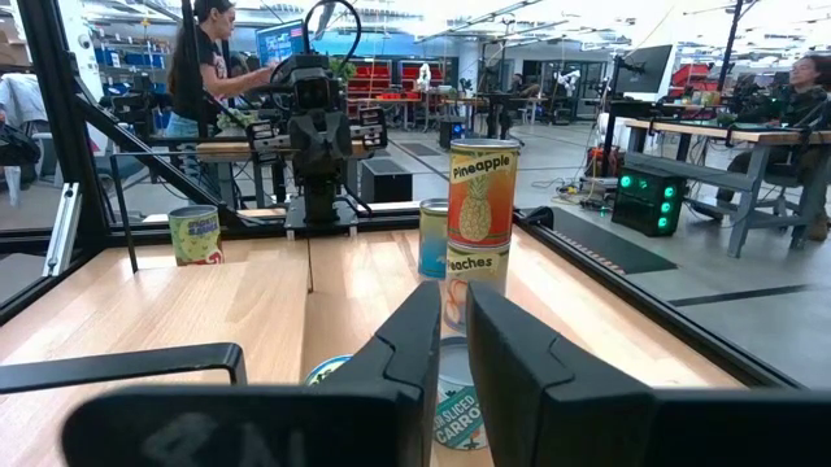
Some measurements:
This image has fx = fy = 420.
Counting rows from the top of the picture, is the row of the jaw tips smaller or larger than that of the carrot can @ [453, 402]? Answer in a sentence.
The row number is smaller for the jaw tips.
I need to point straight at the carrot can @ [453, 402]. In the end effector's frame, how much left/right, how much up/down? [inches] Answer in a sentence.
The in-plane displacement from the gripper axis to the carrot can @ [453, 402] amounts to 0.6 inches to the right and 5.9 inches down.
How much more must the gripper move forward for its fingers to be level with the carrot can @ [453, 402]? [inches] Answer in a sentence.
Only counting the approach direction, the carrot can @ [453, 402] is forward of the fingertip plane by 5.0 inches.
